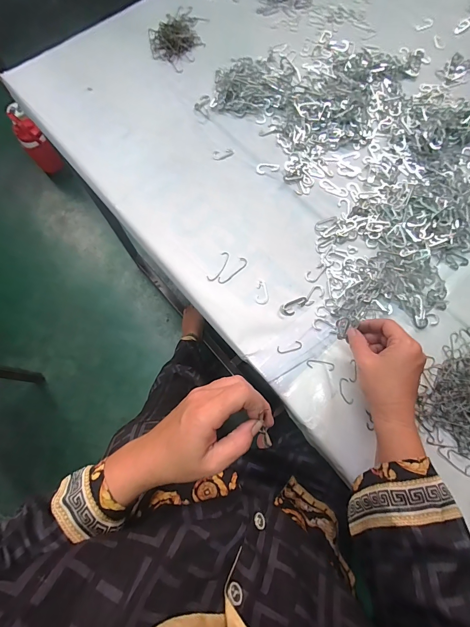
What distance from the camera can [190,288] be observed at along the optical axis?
449 mm

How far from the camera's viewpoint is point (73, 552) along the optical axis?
0.200 m

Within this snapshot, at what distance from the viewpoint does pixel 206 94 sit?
0.568m

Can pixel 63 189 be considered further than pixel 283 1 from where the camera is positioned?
Yes

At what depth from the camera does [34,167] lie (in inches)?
61.12

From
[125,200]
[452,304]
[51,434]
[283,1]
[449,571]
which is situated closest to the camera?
[449,571]

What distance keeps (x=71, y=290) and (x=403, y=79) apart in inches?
52.22

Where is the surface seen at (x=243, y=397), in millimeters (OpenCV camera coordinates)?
(7, 71, 257)

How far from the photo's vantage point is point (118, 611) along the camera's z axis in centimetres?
18.7

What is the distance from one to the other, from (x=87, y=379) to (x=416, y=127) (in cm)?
127.3

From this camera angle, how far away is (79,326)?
4.253 ft

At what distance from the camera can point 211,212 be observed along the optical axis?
0.498m

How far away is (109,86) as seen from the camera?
23.21 inches

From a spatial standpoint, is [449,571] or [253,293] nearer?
[449,571]

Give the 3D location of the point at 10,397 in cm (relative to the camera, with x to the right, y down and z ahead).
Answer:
(-87.2, 32.6, 119.3)

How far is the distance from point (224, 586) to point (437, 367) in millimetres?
357

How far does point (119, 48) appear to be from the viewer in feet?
2.015

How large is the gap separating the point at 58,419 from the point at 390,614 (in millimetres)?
1197

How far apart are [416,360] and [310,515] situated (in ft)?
0.823

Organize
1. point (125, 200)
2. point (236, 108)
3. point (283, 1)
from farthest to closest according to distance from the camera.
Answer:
1. point (283, 1)
2. point (236, 108)
3. point (125, 200)

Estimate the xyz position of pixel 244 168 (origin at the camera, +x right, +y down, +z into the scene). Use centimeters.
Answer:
(1.5, -24.4, 51.6)

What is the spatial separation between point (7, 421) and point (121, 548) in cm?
124.6
